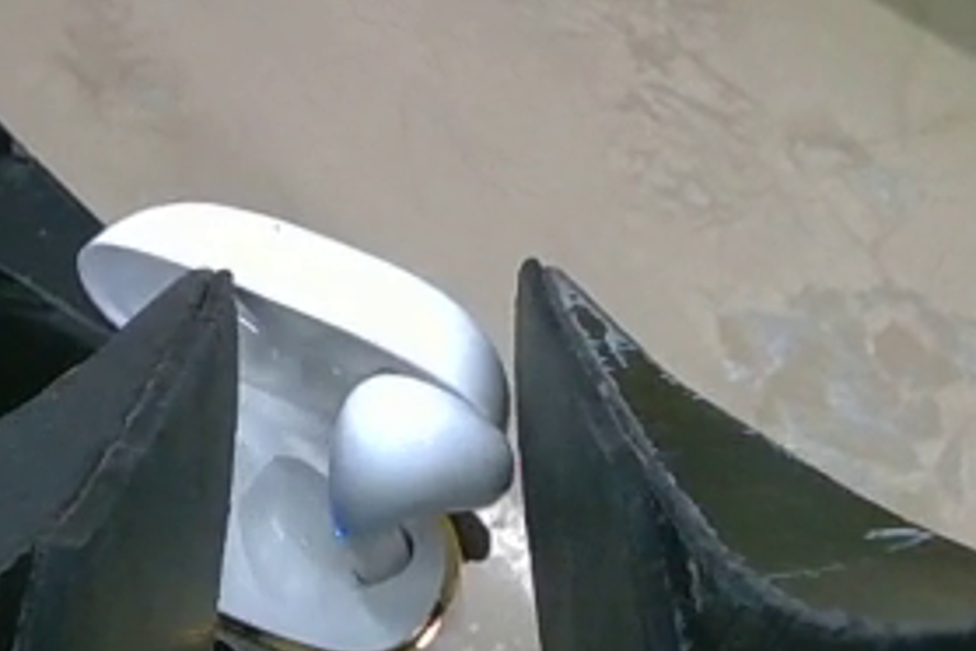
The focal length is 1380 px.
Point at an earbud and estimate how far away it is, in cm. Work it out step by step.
Location: (414, 449)
Opposite edges: (333, 512), (473, 407)
Size in pixels = sqrt((473 - 333)**2 + (512 - 407)**2) = 175 px
Real size ~ 1.7 cm
Distance = focal length * real size / size in pixels = 1380 * 1.7 / 175 = 13.4 cm
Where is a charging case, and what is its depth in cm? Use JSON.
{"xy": [337, 316], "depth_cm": 14.3}
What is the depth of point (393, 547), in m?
0.143
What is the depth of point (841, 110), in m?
0.530
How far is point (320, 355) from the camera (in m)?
0.148
